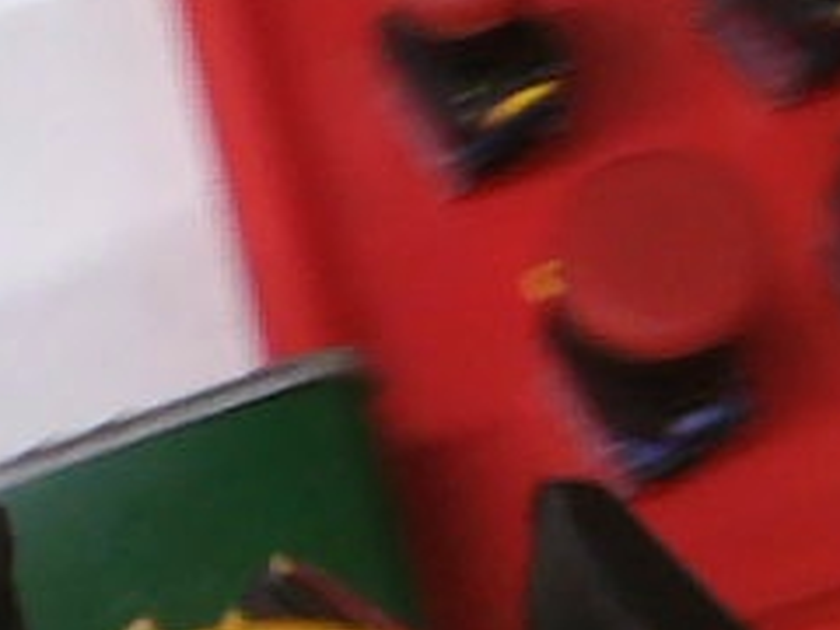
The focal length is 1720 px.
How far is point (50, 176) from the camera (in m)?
0.407
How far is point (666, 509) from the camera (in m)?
0.348
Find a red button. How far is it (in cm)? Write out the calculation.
Location: (663, 243)
Edge pixels: (651, 156), (673, 358)
Size in pixels = √((673 − 651)² + (358 − 156)²) = 203 px
True size ≈ 3.6 cm
Distance = focal length × true size / size in pixels = 1720 × 3.6 / 203 = 30.5 cm
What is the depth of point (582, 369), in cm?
32.4
